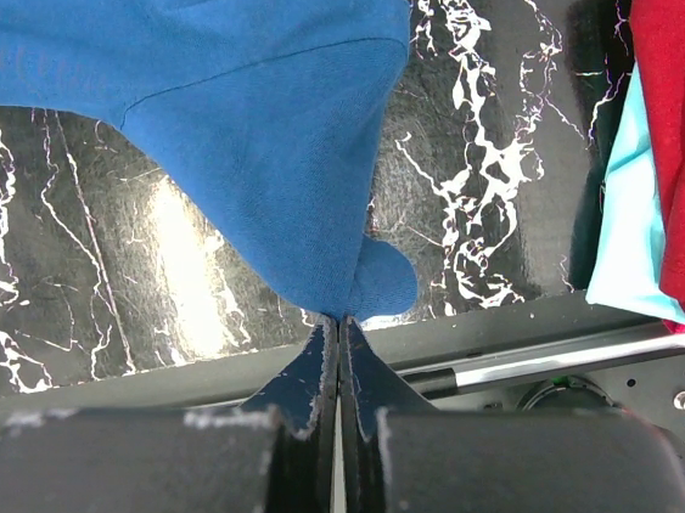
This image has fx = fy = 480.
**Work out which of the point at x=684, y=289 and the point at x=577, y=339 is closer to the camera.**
The point at x=684, y=289, it seems.

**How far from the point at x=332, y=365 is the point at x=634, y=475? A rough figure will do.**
They're about 8cm apart.

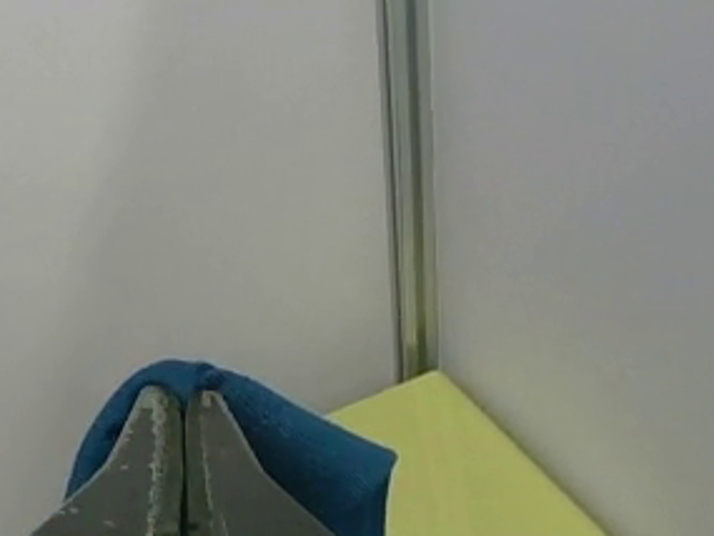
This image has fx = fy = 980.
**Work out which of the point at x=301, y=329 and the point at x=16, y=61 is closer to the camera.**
The point at x=16, y=61, it seems.

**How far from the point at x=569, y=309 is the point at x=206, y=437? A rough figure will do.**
They're about 60cm apart.

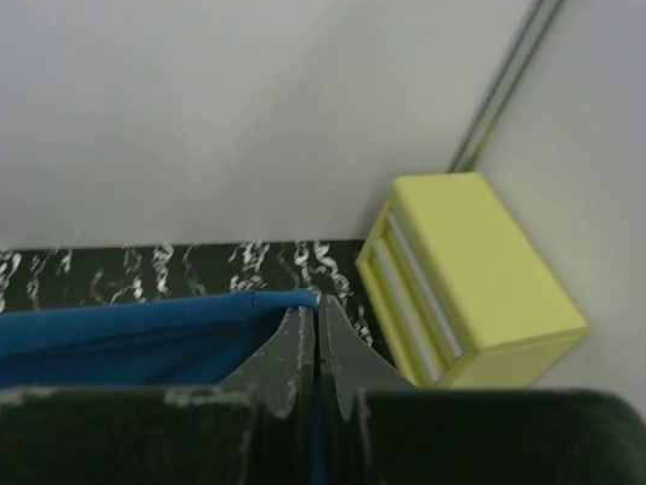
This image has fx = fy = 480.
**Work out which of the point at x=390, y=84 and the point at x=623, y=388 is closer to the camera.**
The point at x=623, y=388, it seems.

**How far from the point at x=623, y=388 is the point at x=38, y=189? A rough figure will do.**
They're about 74cm apart.

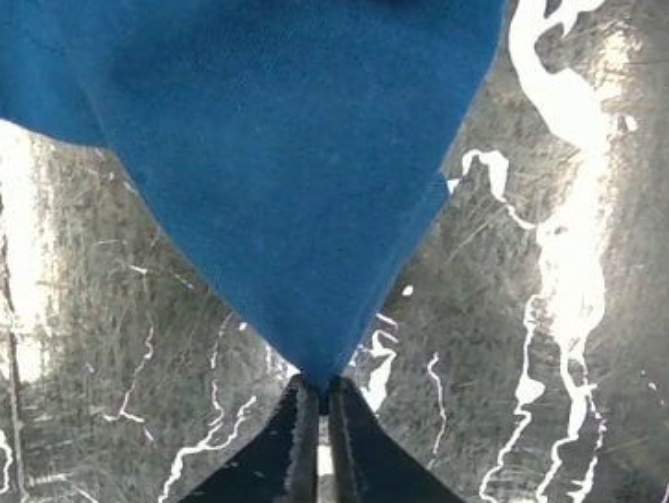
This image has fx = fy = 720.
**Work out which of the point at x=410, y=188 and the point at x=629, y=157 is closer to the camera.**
The point at x=410, y=188, it seems.

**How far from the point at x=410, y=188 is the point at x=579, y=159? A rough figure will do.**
They're about 5cm apart.

